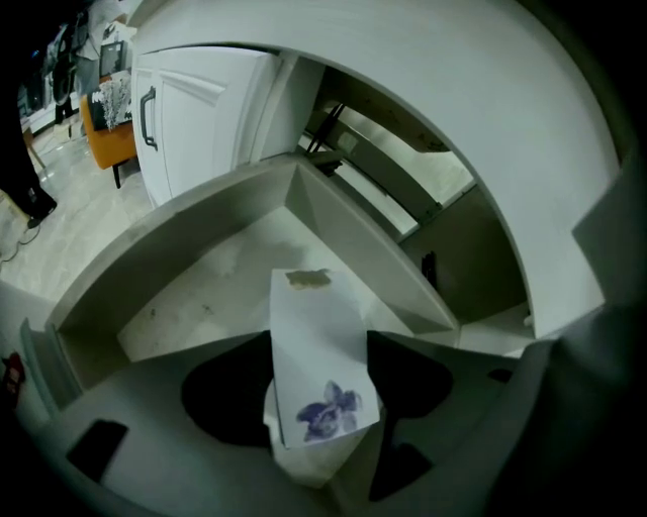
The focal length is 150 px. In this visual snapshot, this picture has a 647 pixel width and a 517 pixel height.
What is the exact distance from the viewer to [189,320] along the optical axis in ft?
0.289

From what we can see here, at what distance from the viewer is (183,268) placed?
0.095 metres

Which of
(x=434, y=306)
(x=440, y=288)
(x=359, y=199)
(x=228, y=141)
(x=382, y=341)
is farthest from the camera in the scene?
(x=359, y=199)

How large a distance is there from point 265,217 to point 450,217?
0.417 m

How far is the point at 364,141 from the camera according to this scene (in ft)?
1.253

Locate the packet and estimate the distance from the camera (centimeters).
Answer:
(317,363), 7.8 centimeters

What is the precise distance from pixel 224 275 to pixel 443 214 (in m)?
0.498

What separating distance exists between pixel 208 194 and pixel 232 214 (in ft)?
0.100

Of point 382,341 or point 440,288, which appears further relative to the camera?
point 440,288

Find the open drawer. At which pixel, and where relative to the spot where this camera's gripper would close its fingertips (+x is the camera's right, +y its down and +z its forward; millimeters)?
[201,294], offset (-101, -26, -11)

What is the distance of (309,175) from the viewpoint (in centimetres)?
12.0

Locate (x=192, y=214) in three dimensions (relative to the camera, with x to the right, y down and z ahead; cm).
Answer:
(-7.7, -2.7, 7.3)

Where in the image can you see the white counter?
(486,110)

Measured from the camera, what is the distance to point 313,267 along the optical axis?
149 millimetres

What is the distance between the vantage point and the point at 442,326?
0.429 feet

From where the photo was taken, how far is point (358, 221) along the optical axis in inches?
4.84

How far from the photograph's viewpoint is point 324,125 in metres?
0.382

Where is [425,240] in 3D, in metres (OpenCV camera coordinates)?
(0.265, -0.048, 0.347)

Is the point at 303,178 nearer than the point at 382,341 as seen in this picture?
No
